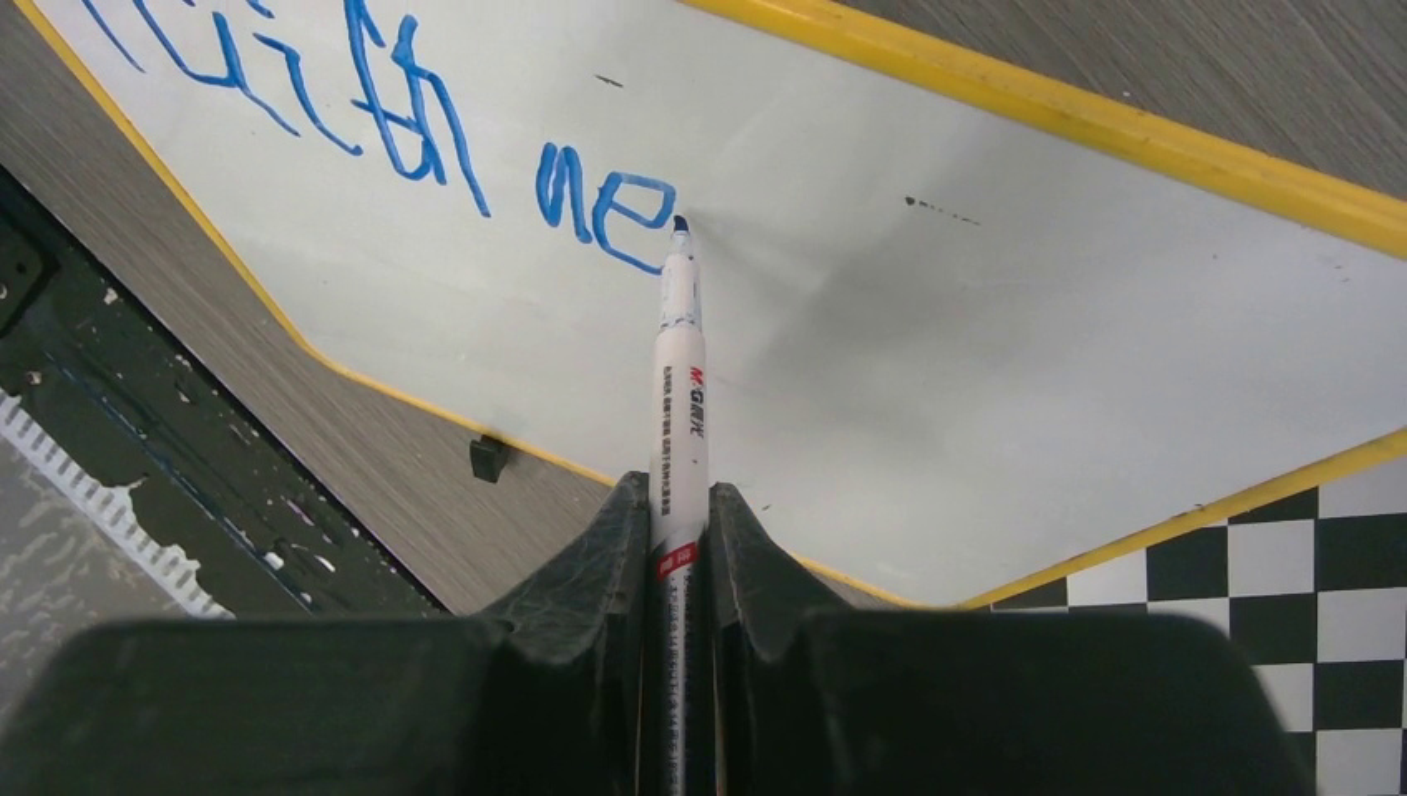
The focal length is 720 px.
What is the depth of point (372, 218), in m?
0.224
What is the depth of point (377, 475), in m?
0.409
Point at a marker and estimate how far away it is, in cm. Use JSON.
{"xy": [676, 634], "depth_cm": 10.4}
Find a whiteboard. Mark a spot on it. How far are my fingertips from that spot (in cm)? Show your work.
Where the fingertips would meet: at (679, 494), depth ≈ 14.9 cm
Whiteboard: at (1037, 347), depth ≈ 15.9 cm
Forward = object depth − fingertip depth = 15.9 − 14.9 = 1.0 cm
Right of the fingertips ≈ 7.9 cm
Down from the fingertips ≈ -3.1 cm
Total distance = √(forward² + right² + down²) = √(1.0² + 7.9² + (-3.1)²) = 8.5 cm
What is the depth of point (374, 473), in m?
0.409
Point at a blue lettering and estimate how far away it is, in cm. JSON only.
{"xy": [559, 166], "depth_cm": 16.8}
